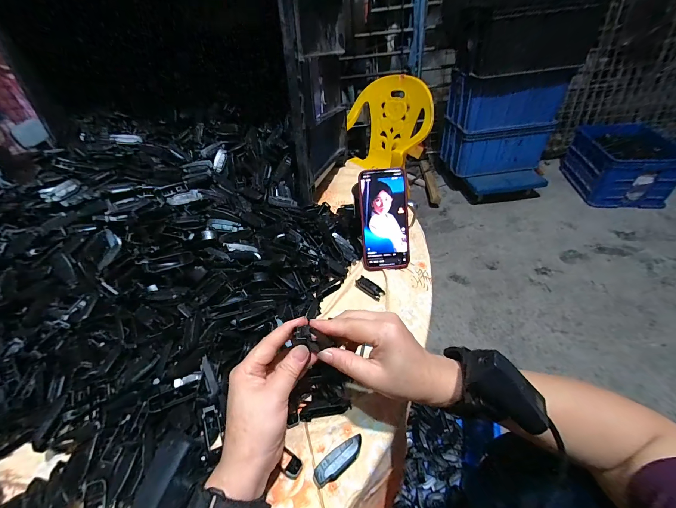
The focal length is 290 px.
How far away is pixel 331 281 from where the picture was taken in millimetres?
468

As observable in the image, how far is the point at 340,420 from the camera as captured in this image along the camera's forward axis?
1.031 feet

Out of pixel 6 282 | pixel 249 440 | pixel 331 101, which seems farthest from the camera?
pixel 331 101

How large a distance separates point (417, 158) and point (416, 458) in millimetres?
2211

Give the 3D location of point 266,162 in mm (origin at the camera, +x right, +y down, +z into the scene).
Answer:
(-131, -166, 526)

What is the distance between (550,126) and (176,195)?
2.230m

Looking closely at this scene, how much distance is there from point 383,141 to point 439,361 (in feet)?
5.719

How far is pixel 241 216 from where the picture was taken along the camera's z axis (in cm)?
44.3

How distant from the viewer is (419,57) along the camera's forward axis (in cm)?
220.2

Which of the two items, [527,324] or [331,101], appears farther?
[527,324]

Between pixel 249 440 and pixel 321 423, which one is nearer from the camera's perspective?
pixel 249 440

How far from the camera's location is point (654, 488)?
231mm

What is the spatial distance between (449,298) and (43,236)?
1.448m

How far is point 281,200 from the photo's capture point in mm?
496

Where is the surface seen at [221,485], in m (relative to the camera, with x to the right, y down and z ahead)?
(-0.087, 0.171, 0.214)

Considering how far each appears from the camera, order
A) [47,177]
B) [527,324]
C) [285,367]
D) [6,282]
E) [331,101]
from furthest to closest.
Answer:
1. [527,324]
2. [331,101]
3. [47,177]
4. [6,282]
5. [285,367]

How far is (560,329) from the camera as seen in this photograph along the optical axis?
4.158ft

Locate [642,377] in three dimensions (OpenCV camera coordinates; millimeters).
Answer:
(1147, 466, 1089)

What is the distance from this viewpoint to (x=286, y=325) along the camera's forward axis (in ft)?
0.919

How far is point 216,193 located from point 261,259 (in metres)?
0.165

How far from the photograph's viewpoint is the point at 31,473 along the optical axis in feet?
0.976

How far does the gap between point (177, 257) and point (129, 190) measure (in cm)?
16.3

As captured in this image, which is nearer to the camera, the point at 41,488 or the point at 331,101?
the point at 41,488
